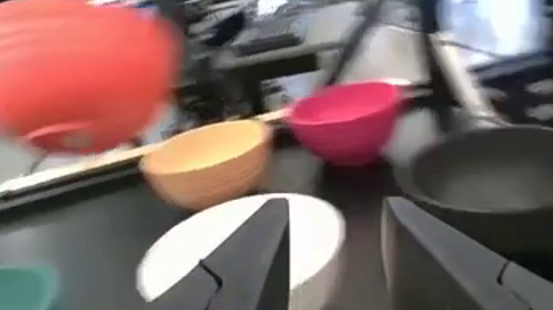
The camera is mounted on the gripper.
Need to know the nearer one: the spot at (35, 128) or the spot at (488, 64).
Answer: The spot at (35, 128)
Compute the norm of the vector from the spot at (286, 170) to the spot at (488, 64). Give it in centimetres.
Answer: 42.1 cm
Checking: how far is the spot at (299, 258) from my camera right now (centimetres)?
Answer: 39.7 cm
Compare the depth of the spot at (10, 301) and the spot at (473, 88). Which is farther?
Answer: The spot at (473, 88)
